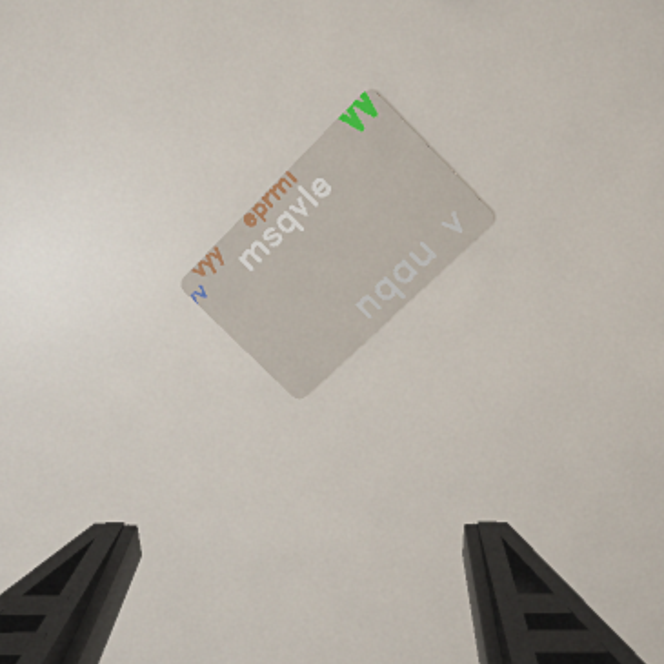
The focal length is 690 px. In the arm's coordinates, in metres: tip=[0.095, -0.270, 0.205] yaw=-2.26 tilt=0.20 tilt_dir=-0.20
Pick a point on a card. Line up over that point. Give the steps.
Card: at (337, 246)
Spot straight below the gripper: (375, 309)
Offset right in the image: about -0.012 m
Offset up in the image: about 0.020 m
Image right, in the arm's axes = (cos(yaw), sin(yaw)) = (cos(-2.26), sin(-2.26)) = (-0.636, -0.772)
Image up, in the arm's axes = (-sin(yaw), cos(yaw)) = (0.772, -0.636)
Move = offset right * image right + offset up * image up = -0.012 * (-0.636, -0.772) + 0.020 * (0.772, -0.636) = (0.023, -0.003) m
New position = tip + move = (0.095, -0.270) + (0.023, -0.003) = (0.118, -0.273) m
Length of the move = sqrt(0.023^2 + (-0.003)^2) = 0.023 m
Lined up to begin with (within 0.02 m)? 0.023 >= 0.02, so no
